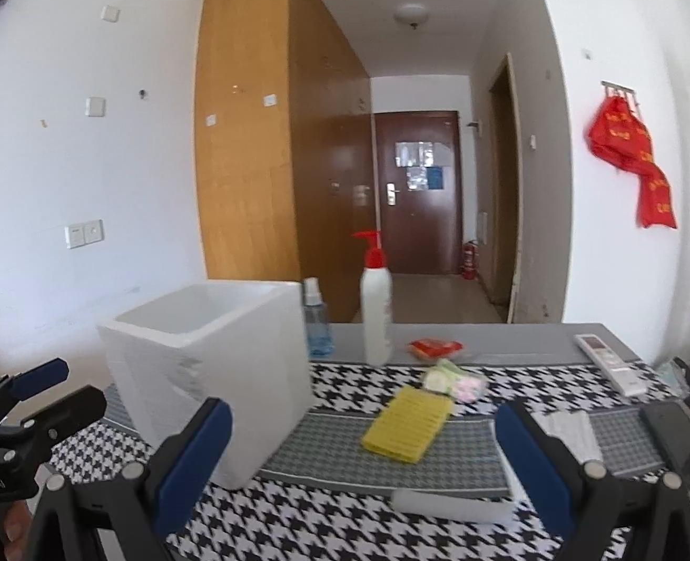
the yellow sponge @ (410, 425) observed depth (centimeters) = 32.1
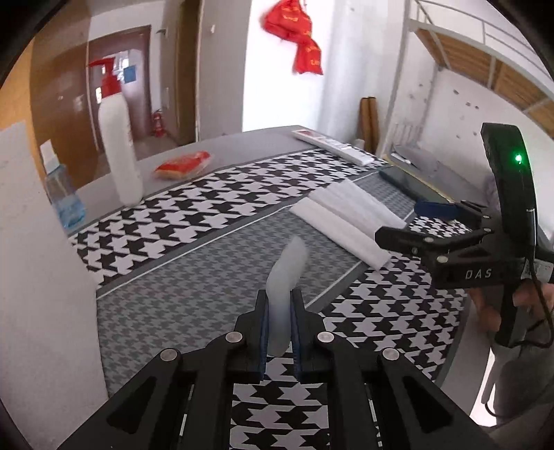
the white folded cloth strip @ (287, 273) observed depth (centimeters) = 12.8
